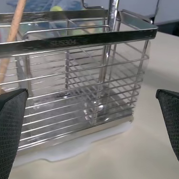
As the crow flies, point (64, 25) to the metal spoon at (114, 19) is 6cm.
Looking through the camera, the metal spoon at (114, 19) is about 23cm away.
The Euclidean distance from point (117, 22) to point (88, 121) measures 13cm.
The range from the camera to point (64, 25) is 23cm.
Of point (132, 136) and point (51, 132), the one farther from the camera is point (132, 136).
